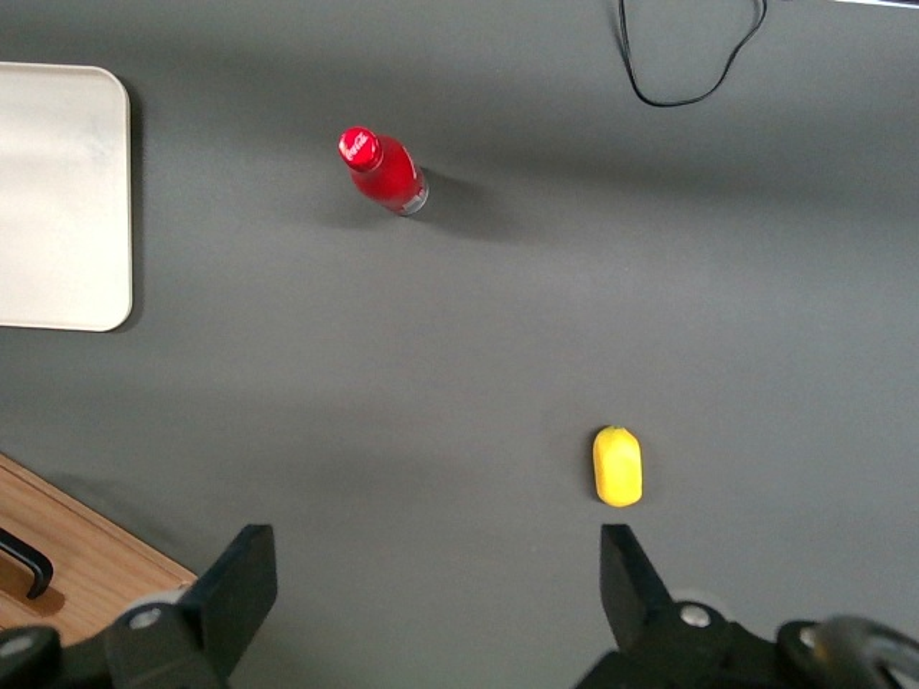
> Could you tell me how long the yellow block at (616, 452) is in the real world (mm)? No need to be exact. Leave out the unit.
78
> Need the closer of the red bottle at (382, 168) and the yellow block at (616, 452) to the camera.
red bottle
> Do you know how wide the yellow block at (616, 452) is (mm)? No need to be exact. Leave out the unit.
42
